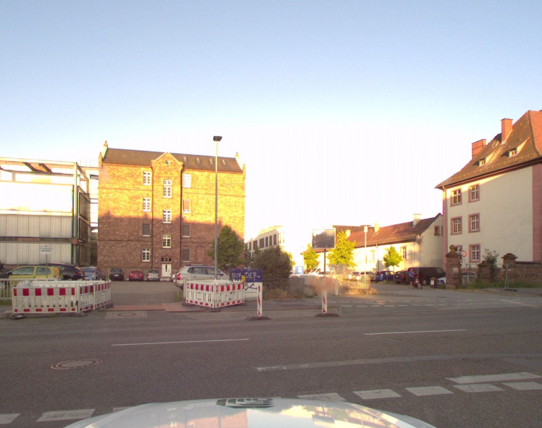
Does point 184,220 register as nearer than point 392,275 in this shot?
No

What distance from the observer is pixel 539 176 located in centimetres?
3492

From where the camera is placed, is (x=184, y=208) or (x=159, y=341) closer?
(x=159, y=341)

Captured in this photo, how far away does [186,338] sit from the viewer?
731 centimetres

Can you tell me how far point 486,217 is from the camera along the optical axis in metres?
39.2

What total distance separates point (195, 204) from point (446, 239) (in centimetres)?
3476

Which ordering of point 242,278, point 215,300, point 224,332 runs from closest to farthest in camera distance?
1. point 224,332
2. point 215,300
3. point 242,278

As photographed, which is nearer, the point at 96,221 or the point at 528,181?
the point at 528,181

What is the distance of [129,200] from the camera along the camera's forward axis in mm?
51033

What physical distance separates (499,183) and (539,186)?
3.90 metres

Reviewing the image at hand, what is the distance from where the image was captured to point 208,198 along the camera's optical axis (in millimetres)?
54925

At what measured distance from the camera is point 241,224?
184 feet

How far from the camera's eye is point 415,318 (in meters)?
11.5

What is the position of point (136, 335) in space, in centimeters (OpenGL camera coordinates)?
(-321, -281, -759)

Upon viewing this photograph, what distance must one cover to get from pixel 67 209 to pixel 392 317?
4925 cm

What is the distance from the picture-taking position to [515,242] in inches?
1420

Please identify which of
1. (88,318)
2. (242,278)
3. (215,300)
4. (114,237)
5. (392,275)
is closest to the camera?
(88,318)

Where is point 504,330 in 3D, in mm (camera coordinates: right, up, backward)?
(5844, -2932, -9005)

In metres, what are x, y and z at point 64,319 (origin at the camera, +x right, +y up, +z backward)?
(-6.74, -3.34, -10.27)

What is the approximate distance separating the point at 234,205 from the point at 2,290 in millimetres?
41940

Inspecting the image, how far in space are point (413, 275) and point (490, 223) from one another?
13302mm

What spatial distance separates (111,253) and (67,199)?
9.52 metres

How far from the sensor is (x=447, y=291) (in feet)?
81.2
